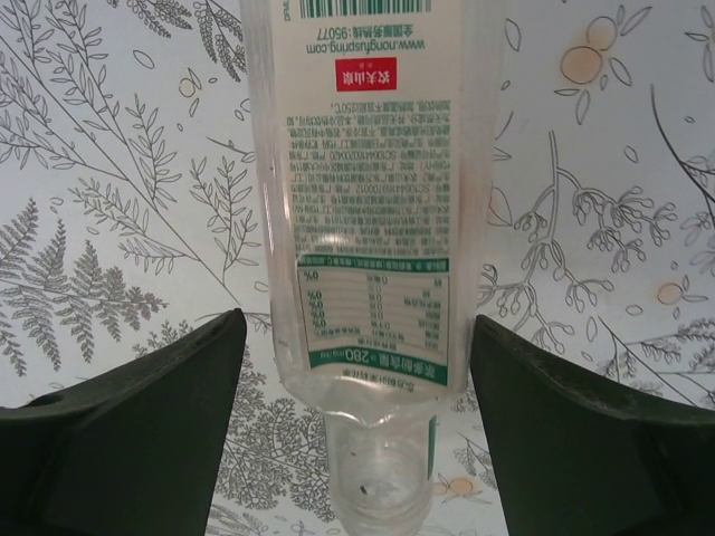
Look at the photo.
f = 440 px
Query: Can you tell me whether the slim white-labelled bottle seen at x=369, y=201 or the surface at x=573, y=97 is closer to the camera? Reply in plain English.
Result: The slim white-labelled bottle seen at x=369, y=201.
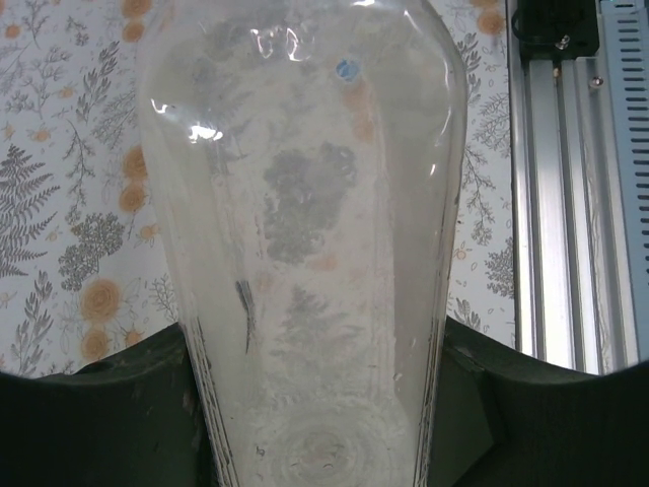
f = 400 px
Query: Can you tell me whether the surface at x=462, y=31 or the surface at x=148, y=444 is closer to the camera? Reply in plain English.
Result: The surface at x=148, y=444.
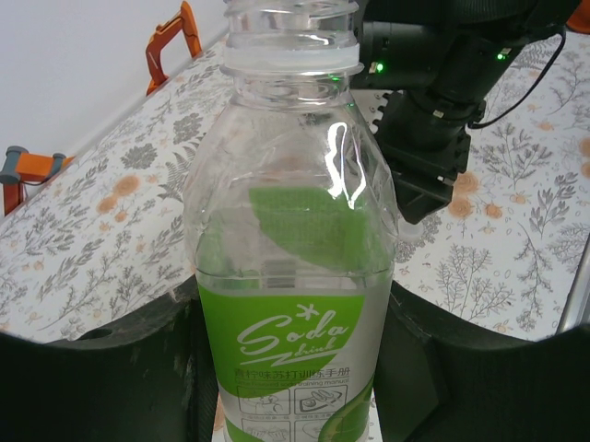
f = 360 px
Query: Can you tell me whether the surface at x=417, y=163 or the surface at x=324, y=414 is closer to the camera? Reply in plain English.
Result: The surface at x=324, y=414.
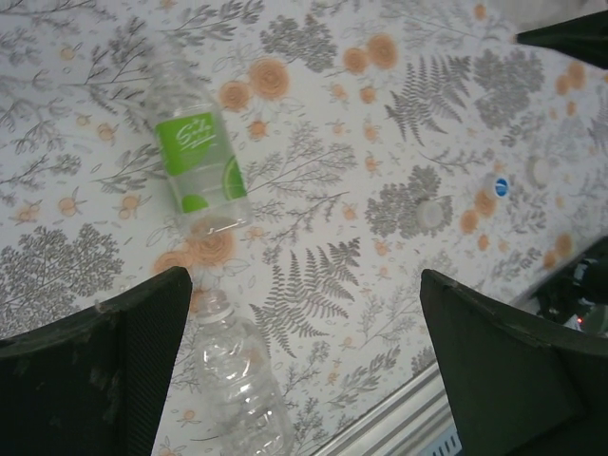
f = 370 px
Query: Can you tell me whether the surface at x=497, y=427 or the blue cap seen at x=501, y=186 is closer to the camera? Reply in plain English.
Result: The surface at x=497, y=427.
